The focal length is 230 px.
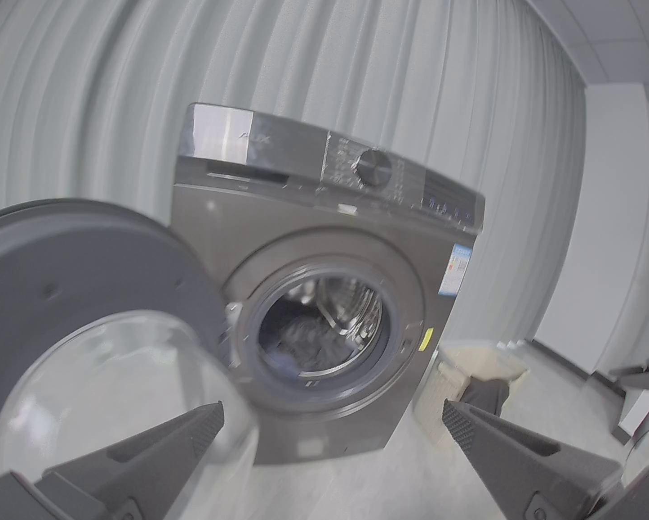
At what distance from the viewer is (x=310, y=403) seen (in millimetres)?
476

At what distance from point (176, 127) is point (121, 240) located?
0.818 meters

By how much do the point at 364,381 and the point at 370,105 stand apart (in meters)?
1.001

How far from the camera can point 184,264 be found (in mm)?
217

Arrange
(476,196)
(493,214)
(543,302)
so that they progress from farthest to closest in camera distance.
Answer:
(543,302) → (493,214) → (476,196)

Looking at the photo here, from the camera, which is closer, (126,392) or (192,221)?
(126,392)

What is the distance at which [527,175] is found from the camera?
119.5cm

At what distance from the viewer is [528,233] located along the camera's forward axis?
1333 mm

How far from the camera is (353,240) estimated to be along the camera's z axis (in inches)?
15.92

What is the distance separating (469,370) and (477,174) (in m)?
0.993

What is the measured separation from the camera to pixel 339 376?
21.08 inches

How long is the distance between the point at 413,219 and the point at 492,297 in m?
1.440

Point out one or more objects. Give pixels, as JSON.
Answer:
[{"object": "open door", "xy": [33, 284]}]

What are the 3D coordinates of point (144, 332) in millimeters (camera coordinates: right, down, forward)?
(-162, 60, 171)

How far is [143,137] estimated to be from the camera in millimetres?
669

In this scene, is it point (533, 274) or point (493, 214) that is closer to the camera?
point (493, 214)

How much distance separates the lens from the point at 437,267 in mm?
461

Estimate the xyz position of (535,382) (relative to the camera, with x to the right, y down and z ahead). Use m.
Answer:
(1.529, 0.837, 1.164)
